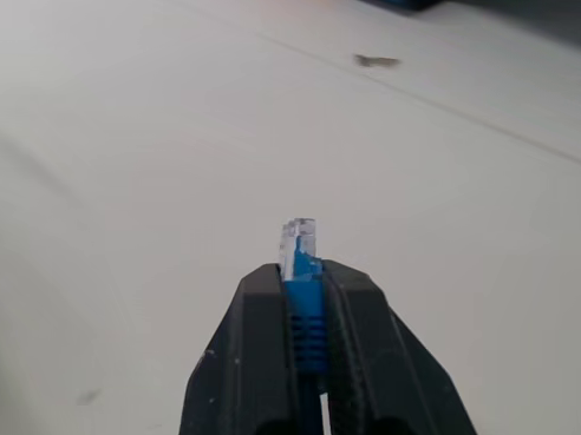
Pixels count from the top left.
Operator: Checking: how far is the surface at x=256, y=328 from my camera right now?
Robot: 7 cm
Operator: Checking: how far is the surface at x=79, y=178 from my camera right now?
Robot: 25 cm
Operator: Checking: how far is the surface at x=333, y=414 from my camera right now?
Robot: 7 cm
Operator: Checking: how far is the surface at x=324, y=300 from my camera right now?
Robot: 8 cm
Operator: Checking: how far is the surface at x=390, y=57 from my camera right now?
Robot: 32 cm
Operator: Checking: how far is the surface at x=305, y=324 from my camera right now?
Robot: 8 cm
